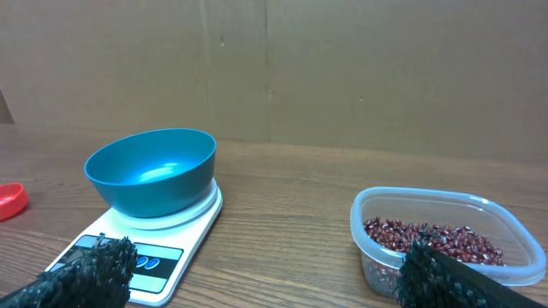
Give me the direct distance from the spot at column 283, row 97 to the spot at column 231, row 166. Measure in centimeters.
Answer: approximately 18.5 centimetres
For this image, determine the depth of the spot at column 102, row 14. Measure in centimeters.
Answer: approximately 62.2 centimetres
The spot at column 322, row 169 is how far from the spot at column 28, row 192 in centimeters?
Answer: approximately 52.8 centimetres
